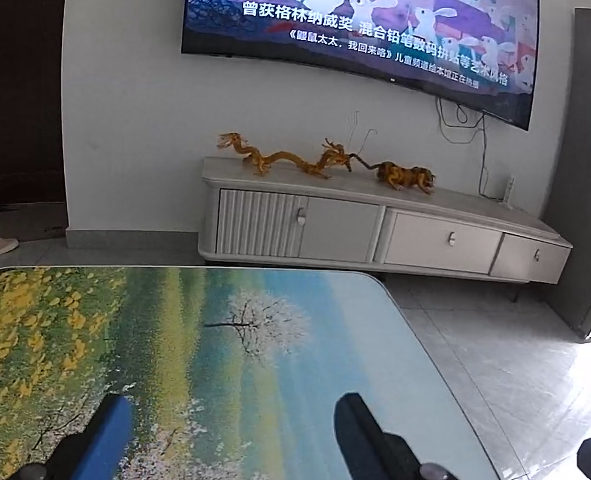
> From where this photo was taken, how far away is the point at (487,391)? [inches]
I'd say 40.9 inches.
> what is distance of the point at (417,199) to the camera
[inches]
Depth: 53.6 inches.
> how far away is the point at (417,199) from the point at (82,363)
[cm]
Around 128.3 centimetres.
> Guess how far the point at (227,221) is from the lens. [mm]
1215 millimetres.
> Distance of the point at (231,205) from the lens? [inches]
Close to 47.0 inches.
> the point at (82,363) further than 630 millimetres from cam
no
